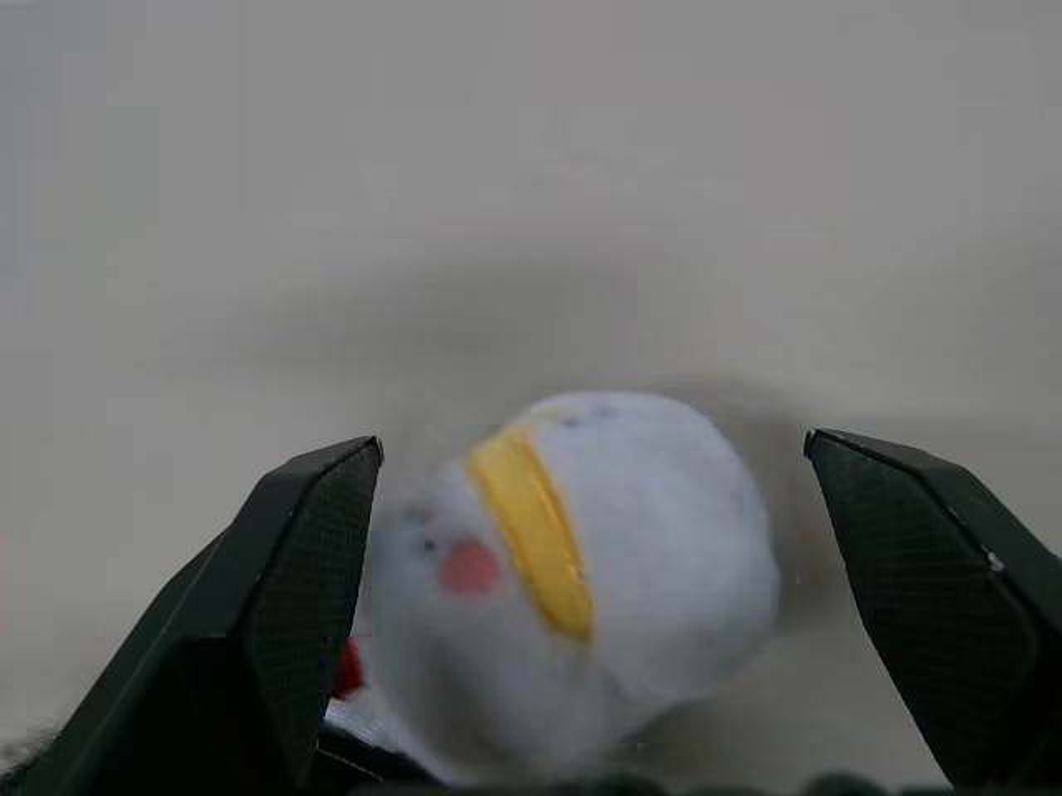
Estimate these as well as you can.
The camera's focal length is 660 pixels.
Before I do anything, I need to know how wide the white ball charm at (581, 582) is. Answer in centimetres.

Somewhere near 4.6 centimetres.

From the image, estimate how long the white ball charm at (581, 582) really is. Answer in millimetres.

My estimate is 65 millimetres.

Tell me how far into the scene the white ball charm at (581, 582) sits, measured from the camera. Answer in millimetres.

The camera is 85 millimetres from the white ball charm at (581, 582).

